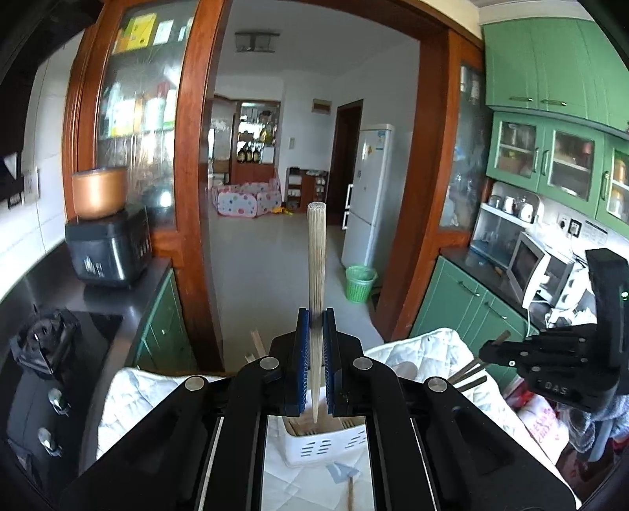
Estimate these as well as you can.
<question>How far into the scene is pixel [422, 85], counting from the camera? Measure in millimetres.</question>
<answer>1051mm</answer>
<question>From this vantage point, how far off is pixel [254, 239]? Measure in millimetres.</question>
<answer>3030mm</answer>
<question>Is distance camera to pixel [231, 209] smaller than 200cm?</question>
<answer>no</answer>
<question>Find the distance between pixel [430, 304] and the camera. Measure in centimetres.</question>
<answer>134.8cm</answer>
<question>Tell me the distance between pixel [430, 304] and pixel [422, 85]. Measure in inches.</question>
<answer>51.9in</answer>
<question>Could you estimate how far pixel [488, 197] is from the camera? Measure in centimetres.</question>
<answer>122.9cm</answer>
